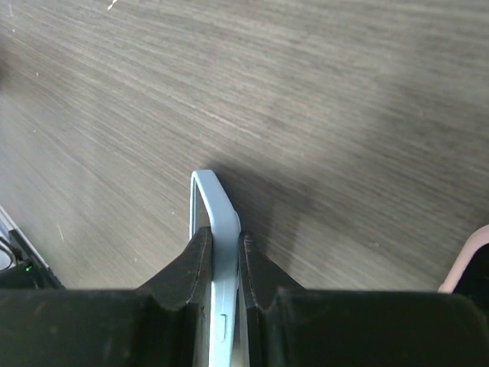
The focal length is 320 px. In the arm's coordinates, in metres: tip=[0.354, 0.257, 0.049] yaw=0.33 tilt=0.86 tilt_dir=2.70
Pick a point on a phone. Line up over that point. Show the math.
Phone: pixel (211, 208)
Spot straight below the gripper: (269, 215)
Offset right in the image ~ -0.005 m
Offset up in the image ~ 0.014 m
Image right, in the arm's axes = (cos(yaw), sin(yaw)) = (cos(0.33), sin(0.33)) = (0.946, 0.324)
Image up, in the arm's axes = (-sin(yaw), cos(yaw)) = (-0.324, 0.946)
Move = offset right * image right + offset up * image up = -0.005 * (0.946, 0.324) + 0.014 * (-0.324, 0.946) = (-0.009, 0.012) m
Goal = tip + move = (0.354, 0.257) + (-0.009, 0.012) = (0.345, 0.269) m
Length of the move = sqrt((-0.009)**2 + 0.012**2) = 0.015 m
Lined up to begin with (within 0.02 m)? 0.015 < 0.02, so yes
